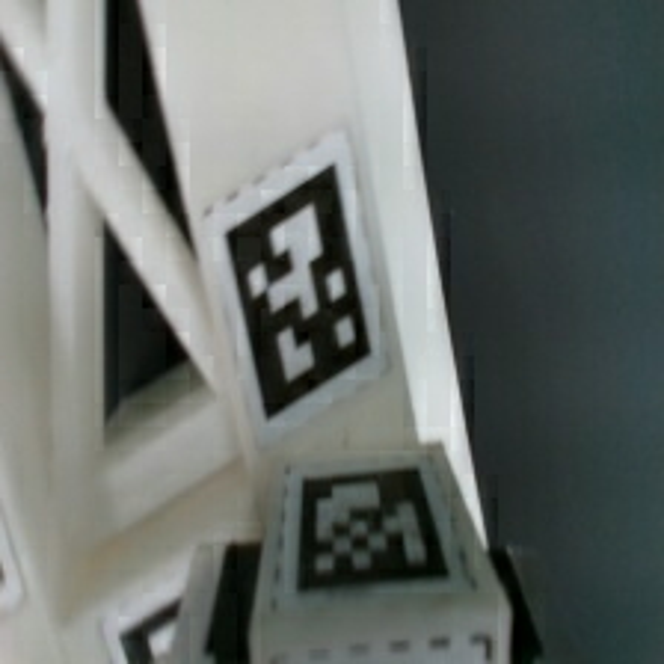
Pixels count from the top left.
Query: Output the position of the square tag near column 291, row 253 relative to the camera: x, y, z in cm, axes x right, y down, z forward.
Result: (-0.8, -0.7, 8.2)
